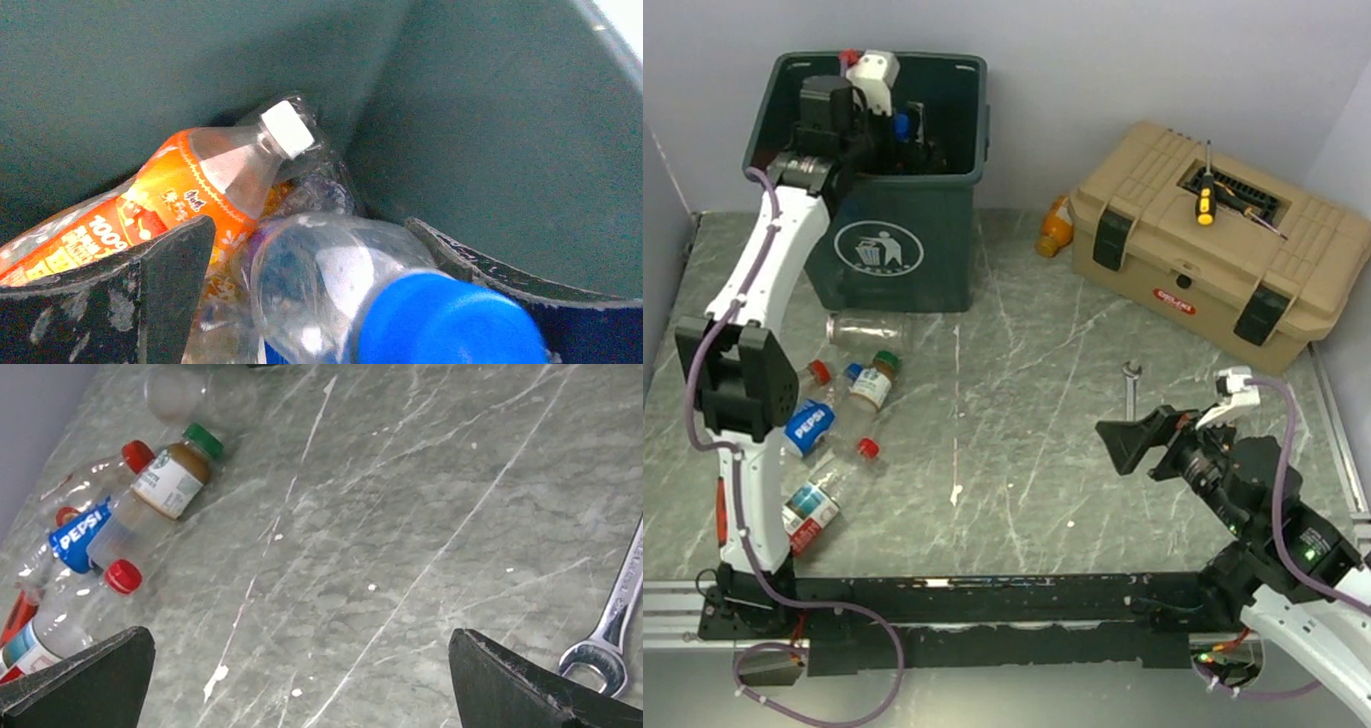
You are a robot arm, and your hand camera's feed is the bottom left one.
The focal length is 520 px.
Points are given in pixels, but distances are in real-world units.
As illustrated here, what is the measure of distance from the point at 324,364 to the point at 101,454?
348mm

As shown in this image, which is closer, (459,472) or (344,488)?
(459,472)

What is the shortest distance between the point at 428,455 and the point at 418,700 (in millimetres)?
191

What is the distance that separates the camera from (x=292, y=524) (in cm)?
45.5

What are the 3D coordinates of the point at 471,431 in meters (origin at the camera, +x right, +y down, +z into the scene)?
(0.115, -0.087, 0.400)

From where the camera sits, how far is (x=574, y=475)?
34.0cm

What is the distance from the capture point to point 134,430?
2.241 feet

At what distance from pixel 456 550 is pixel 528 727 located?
0.28 m

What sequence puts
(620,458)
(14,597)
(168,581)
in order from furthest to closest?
(14,597), (168,581), (620,458)

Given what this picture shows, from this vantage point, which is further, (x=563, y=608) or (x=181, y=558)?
(x=181, y=558)

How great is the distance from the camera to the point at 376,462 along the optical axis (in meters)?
0.44

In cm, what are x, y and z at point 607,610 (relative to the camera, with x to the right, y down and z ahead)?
(16.2, 3.7, 29.1)

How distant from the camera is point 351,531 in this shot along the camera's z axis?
1.366 feet

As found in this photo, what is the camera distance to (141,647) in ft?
0.46

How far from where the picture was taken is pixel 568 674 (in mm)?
287

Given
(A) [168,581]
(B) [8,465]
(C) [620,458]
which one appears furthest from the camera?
(B) [8,465]

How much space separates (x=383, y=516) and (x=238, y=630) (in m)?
0.15

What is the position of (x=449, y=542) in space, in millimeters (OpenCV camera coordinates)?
(90, -2, 366)

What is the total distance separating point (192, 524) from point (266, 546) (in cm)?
11.0

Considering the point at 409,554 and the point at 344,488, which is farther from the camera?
the point at 344,488

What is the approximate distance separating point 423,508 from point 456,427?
73mm

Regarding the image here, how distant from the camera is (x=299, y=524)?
1.477ft

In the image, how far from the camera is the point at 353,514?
0.42 meters
